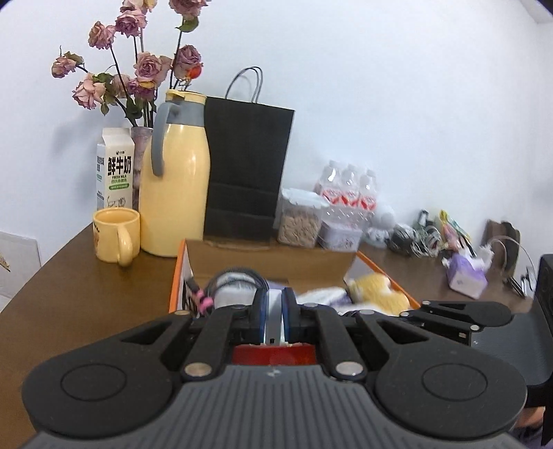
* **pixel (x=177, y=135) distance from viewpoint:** 41.0 centimeters.
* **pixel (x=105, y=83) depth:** 38.0 centimeters.
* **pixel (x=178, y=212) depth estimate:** 45.2 centimeters.
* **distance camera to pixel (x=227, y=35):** 54.9 centimeters.
